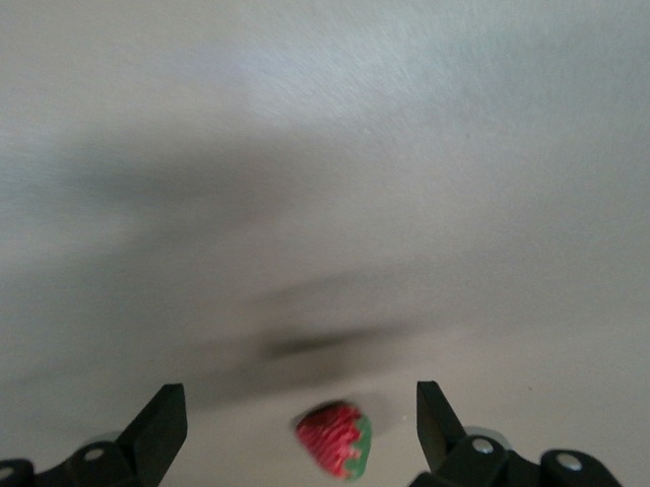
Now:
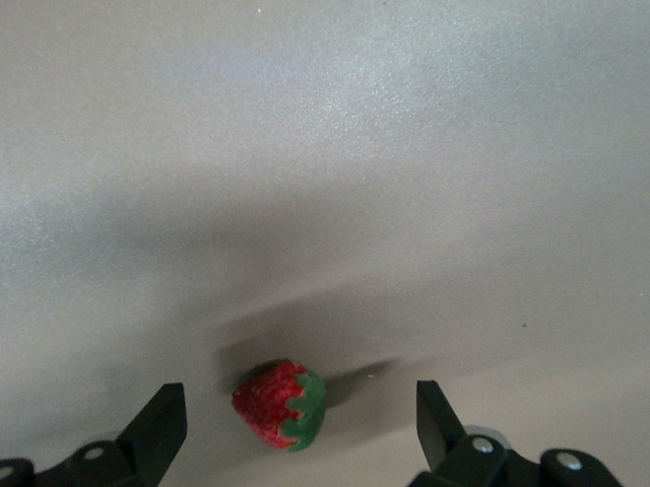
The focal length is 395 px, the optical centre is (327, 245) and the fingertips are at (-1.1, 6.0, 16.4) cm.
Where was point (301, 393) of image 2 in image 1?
[359, 435]
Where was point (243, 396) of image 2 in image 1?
[310, 433]
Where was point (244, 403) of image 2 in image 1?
[311, 440]
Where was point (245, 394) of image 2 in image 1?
[312, 431]
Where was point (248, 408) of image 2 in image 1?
[314, 445]
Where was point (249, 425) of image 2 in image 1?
[312, 458]
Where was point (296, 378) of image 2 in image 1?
[355, 423]
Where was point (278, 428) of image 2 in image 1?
[341, 466]
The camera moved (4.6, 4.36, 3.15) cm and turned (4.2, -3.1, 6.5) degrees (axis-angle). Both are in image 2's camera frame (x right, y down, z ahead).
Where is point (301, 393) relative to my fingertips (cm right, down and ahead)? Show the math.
Match in image 1: (359, 435)
Lens distortion: small
With the camera's turn undone = (359, 435) rotated by (-4.2, 3.1, -6.5) degrees = (406, 467)
Shift in x = 406 - 301 = 105 px
Pixels from centre = 406 - 327 = 79 px
Depth = (focal length × move right - pixels from centre × move ahead) / shift = (395 × 4.6 - 79 × 3.15) / 105 = (1817 - 248.85) / 105 = 1568.15 / 105 = 14.9 cm
Right of the camera = (x - centre x) × depth / focal length = (301 - 327) × 14.9 / 395 = -1.0 cm
Down from the camera = (y - centre y) × depth / focal length = (393 - 245) × 14.9 / 395 = 5.6 cm
Offset = (right, down, depth) - fingertips = (-1.0, 5.6, 14.9) - (-1.1, 6.0, 16.4) = (0.1, -0.4, -1.5) cm
Between the fingers? yes
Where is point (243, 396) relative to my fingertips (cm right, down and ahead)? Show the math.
Match in image 1: (310, 433)
Lens distortion: small
With the camera's turn undone = (310, 433) rotated by (-4.2, 3.1, -6.5) degrees = (355, 469)
Shift in x = 355 - 243 = 112 px
Pixels from centre = 355 - 327 = 28 px
Depth = (focal length × move right - pixels from centre × move ahead) / shift = (395 × 4.6 - 28 × 3.15) / 112 = (1817 - 88.2) / 112 = 1728.8 / 112 = 15.4 cm
Right of the camera = (x - centre x) × depth / focal length = (243 - 327) × 15.4 / 395 = -3.3 cm
Down from the camera = (y - centre y) × depth / focal length = (396 - 245) × 15.4 / 395 = 5.9 cm
Offset = (right, down, depth) - fingertips = (-3.3, 5.9, 15.4) - (-1.1, 6.0, 16.4) = (-2.2, -0.1, -1.0) cm
Between the fingers? maybe
